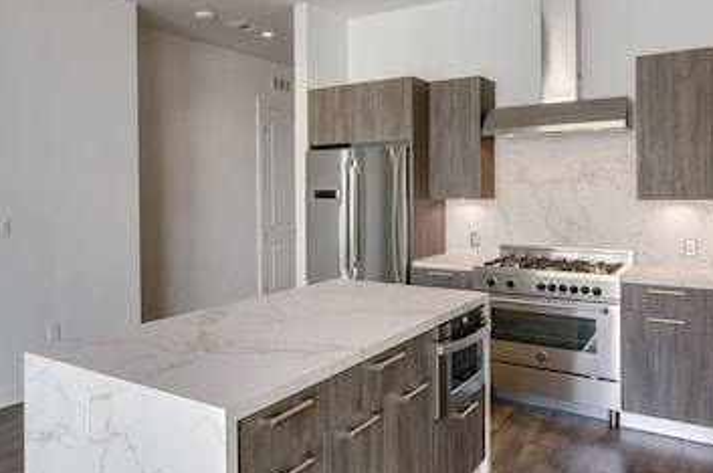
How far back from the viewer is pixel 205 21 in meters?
5.12

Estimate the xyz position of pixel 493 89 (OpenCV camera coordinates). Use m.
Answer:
(1.10, -1.20, 4.63)

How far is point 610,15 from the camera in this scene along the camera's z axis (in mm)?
4133

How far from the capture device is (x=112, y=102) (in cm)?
447

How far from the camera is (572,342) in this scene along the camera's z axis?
13.0 feet

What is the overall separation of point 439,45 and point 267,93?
8.74 ft

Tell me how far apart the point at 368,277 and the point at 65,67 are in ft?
9.37

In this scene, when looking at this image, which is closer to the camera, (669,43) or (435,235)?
(669,43)

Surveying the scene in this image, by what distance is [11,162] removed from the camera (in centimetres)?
384

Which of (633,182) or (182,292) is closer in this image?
(633,182)

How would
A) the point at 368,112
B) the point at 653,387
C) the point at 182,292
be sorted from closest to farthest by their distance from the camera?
the point at 653,387 < the point at 368,112 < the point at 182,292

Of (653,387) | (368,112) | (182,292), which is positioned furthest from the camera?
(182,292)

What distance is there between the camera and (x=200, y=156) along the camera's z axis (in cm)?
602

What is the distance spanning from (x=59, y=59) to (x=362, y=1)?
2475mm

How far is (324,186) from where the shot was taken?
4847 mm

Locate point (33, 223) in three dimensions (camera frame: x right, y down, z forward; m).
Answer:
(-2.34, -0.10, 4.03)

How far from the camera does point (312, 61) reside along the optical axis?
4868 millimetres

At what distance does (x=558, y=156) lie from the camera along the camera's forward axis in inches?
174

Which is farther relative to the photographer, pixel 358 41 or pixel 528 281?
pixel 358 41

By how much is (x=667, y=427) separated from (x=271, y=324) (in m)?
2.75

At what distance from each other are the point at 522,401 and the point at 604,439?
647 mm

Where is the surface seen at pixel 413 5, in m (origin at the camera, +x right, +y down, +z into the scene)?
(0.49, -2.05, 4.89)

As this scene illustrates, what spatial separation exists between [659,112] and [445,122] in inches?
58.5
